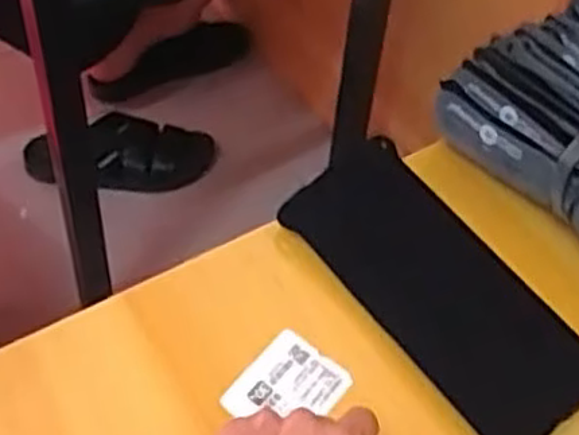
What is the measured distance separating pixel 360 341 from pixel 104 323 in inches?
5.72

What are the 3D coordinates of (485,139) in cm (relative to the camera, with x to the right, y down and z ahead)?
(12.2, -4.9, 54.3)

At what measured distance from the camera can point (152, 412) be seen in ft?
1.61

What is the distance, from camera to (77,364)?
0.50 meters

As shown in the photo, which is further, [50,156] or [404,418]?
[50,156]

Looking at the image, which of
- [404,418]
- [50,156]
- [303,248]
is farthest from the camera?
[50,156]

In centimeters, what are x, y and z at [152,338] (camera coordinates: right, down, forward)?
(-7.7, 6.7, 50.6)

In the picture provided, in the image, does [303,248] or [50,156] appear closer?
[303,248]

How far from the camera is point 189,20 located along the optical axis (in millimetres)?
1315

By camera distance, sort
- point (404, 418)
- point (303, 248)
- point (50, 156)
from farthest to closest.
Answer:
point (50, 156) > point (303, 248) > point (404, 418)

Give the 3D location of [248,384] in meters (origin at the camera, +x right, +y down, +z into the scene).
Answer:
(-0.022, 0.090, 0.496)

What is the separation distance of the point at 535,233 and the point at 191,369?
0.745 ft

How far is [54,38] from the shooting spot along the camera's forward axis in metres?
1.03

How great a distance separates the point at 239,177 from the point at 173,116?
5.53 inches

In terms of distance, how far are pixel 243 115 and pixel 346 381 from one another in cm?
84.5

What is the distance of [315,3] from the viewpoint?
4.770 ft

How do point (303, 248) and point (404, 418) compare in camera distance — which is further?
point (303, 248)

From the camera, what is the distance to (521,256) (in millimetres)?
531

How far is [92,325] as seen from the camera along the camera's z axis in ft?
1.66

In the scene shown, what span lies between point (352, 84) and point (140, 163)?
369 millimetres

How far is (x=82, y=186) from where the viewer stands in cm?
122.1

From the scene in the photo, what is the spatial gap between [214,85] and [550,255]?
0.88 m

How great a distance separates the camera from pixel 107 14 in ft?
3.31
